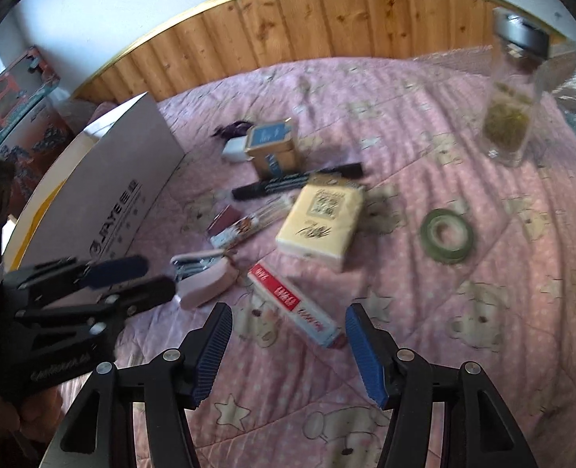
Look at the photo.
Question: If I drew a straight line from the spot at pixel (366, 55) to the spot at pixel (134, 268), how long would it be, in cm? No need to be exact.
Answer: 58 cm.

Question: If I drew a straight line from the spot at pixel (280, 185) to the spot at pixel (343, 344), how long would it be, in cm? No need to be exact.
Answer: 16 cm.

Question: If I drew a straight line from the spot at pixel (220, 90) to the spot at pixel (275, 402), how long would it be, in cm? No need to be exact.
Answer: 58 cm.

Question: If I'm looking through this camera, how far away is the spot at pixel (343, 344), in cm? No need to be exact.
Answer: 15 cm.

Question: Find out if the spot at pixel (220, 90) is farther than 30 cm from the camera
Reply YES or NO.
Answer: YES.

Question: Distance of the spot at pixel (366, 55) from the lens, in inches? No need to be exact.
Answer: 17 in.

